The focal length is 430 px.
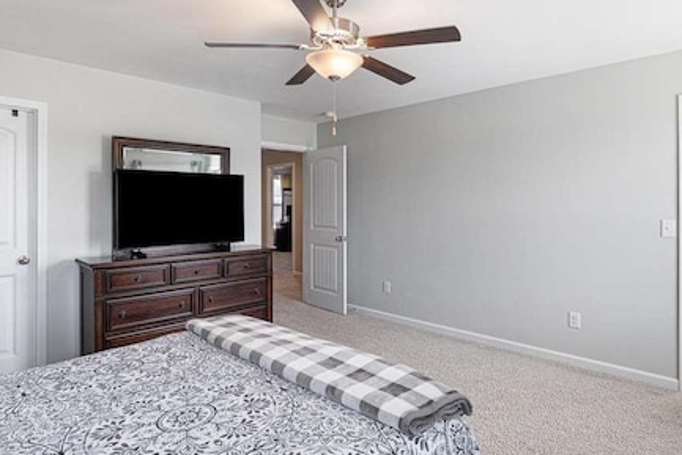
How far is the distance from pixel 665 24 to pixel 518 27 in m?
0.85

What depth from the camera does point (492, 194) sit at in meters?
3.91

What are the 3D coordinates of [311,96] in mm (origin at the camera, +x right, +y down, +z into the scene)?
(-288, -1282, 4131)

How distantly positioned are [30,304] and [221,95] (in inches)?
91.1

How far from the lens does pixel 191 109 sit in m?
3.90

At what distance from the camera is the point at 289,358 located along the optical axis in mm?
1673

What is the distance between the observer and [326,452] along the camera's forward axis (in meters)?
1.13

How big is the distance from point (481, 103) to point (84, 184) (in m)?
3.45

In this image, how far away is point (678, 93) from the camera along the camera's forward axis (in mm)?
2909

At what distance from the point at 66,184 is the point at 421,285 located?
329 centimetres

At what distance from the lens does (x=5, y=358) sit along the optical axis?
3.11 m

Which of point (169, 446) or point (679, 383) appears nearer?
point (169, 446)

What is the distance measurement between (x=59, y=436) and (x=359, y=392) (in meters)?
0.85

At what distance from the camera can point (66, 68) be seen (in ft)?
10.5

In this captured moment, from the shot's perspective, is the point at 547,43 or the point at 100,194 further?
the point at 100,194

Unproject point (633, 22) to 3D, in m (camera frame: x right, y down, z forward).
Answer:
(1.74, -1.22, 2.47)

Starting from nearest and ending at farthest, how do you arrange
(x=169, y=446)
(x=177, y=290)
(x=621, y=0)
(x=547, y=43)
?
(x=169, y=446) < (x=621, y=0) < (x=547, y=43) < (x=177, y=290)

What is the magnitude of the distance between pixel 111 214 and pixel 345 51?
8.10 ft

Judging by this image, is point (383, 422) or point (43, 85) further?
point (43, 85)

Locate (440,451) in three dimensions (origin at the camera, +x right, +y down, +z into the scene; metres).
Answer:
(0.29, 0.65, 1.31)

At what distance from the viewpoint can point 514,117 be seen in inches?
147

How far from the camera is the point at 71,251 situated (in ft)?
10.9

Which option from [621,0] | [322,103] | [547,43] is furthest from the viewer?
[322,103]
